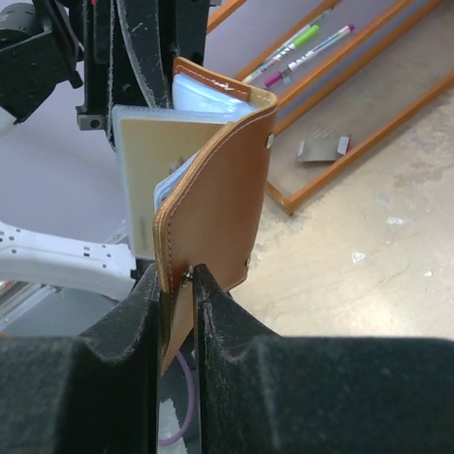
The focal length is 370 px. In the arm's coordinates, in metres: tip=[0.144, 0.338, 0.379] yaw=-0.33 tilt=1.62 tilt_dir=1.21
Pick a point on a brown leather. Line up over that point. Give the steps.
Brown leather: pixel (207, 221)
Going straight down, the gripper lands at: (376, 448)
Error right in the picture ~ 0.018 m, after correcting for the viewing angle (in raw pixels, the point is left of the landing spot)
Error up in the picture ~ 0.012 m
Picture right, in the arm's axes = (cos(yaw), sin(yaw)) = (cos(-0.33), sin(-0.33)) = (0.946, -0.324)
Picture up, in the arm's axes = (-sin(yaw), cos(yaw)) = (0.324, 0.946)
Move = error right * picture right + error up * picture up = 0.018 * (0.946, -0.324) + 0.012 * (0.324, 0.946) = (0.021, 0.006) m
New position = tip + move = (0.144, 0.338) + (0.021, 0.006) = (0.165, 0.344) m
Length of the move = sqrt(0.021**2 + 0.006**2) = 0.022 m
Lined up before moving (within 0.02 m)? 0.022 >= 0.02, so no
